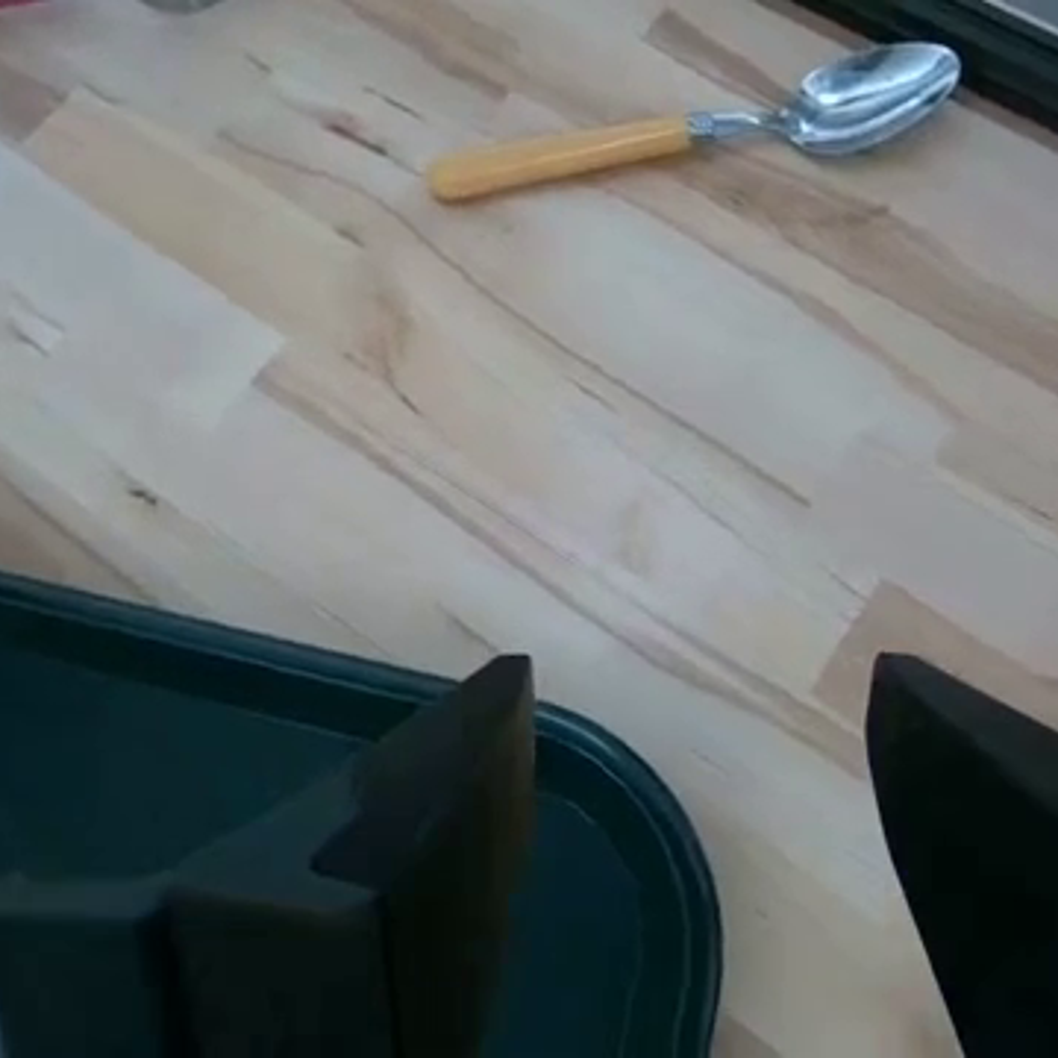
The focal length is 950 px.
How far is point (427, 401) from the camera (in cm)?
32.7
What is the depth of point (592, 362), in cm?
32.9
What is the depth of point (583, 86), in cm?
36.8
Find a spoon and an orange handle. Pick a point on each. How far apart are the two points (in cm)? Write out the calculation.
Spoon: pixel (880, 89), depth ~ 33.6 cm
Orange handle: pixel (480, 171), depth ~ 35.1 cm
Offset in the image plane ~ 14.6 cm
Depth offset = 35.1 - 33.6 = 1.5 cm
Distance = sqrt(offset in the image plane**2 + depth offset**2) = sqrt(14.6**2 + 1.5**2) = 14.7 cm
